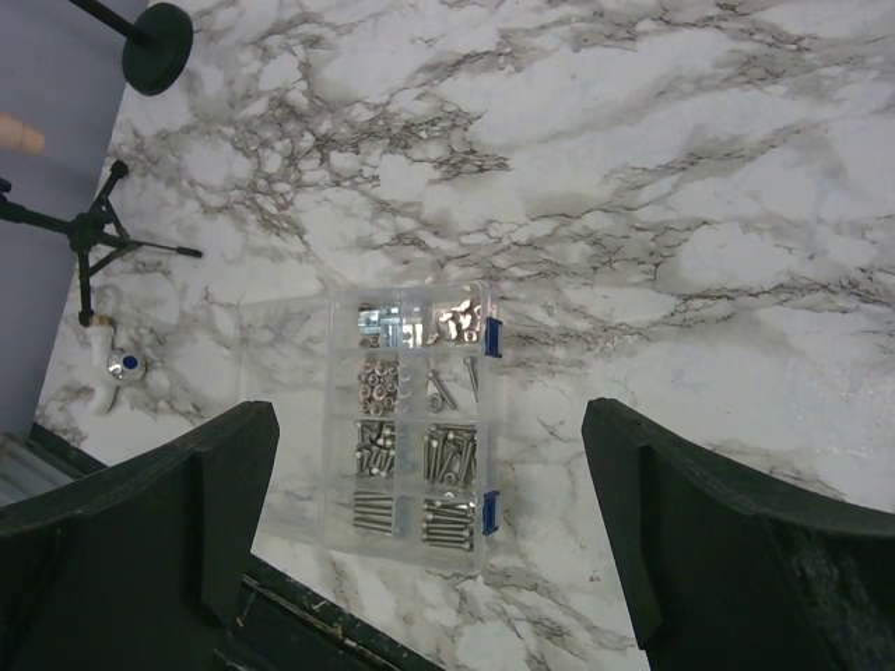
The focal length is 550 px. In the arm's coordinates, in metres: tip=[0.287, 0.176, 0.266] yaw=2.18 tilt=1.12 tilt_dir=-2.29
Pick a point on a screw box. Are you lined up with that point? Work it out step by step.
Screw box: at (411, 455)
Where the gripper would land if lowered vertically: (610, 427)
Gap right in the image ≈ -0.149 m
Gap up in the image ≈ -0.017 m
Image right, in the arm's axes = (cos(yaw), sin(yaw)) = (cos(2.18), sin(2.18)) = (-0.572, 0.820)
Image up, in the arm's axes = (-sin(yaw), cos(yaw)) = (-0.820, -0.572)
Move = gap right * image right + gap up * image up = -0.149 * (-0.572, 0.820) + (-0.017) * (-0.820, -0.572) = (0.099, -0.112) m
Goal = tip + move = (0.287, 0.176) + (0.099, -0.112) = (0.386, 0.064) m
Distance to move = sqrt(0.099^2 + (-0.112)^2) = 0.149 m
Lined up (within 0.02 m)? 0.149 >= 0.02, so no
